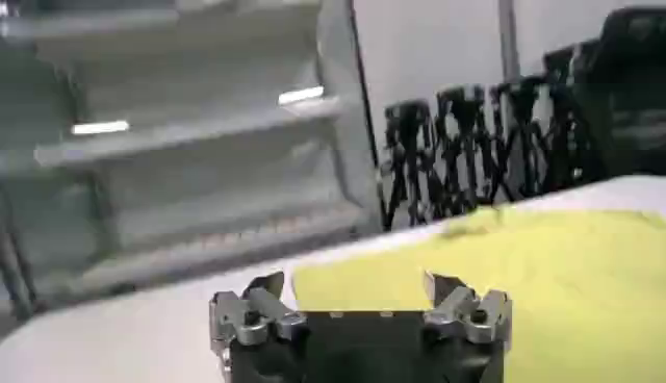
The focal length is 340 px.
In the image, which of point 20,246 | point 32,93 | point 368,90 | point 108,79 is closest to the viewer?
point 20,246

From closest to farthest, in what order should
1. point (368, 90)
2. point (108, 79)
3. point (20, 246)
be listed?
1. point (20, 246)
2. point (108, 79)
3. point (368, 90)

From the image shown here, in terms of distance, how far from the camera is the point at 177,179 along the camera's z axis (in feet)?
4.343

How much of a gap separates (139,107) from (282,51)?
584 mm

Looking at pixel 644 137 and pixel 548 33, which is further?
pixel 548 33

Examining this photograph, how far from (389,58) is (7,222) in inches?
58.66

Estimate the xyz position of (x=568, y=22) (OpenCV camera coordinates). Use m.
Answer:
(1.233, -0.911, 1.789)

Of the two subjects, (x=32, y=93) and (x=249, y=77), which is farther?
(x=249, y=77)

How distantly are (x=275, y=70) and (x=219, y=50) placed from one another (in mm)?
224

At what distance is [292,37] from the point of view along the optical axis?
4.507ft

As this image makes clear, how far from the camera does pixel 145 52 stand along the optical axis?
1261mm

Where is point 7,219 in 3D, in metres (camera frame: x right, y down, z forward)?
(-0.798, 0.057, 0.835)

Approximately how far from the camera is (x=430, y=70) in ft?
5.489

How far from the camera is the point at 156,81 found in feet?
4.228

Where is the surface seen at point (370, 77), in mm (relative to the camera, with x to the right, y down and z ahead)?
(172, -552, 1602)

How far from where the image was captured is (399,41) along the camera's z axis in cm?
160.9

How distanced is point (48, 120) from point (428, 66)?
4.984 feet

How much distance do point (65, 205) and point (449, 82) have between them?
5.422ft

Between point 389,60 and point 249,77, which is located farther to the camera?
point 389,60

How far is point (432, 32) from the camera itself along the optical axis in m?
1.644

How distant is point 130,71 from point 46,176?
51.0cm

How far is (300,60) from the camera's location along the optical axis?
4.566 feet

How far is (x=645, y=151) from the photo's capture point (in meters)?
0.951
